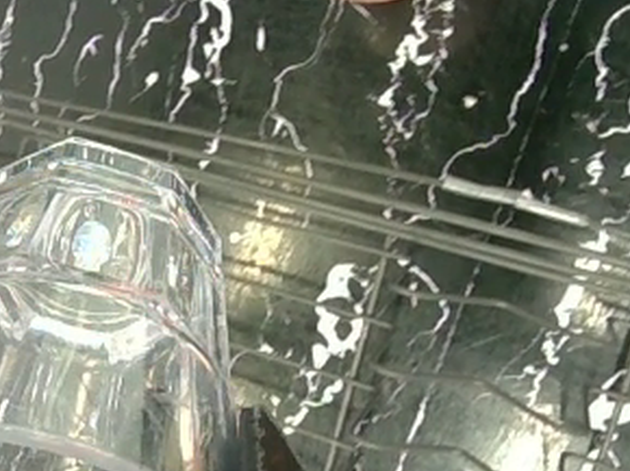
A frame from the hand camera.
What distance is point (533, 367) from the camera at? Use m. Close to 0.388 m.
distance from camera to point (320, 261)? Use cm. That's 41.0 cm.
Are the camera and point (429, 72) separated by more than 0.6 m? No
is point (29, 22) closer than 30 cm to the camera No
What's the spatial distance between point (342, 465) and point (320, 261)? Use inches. 4.0 in or so.
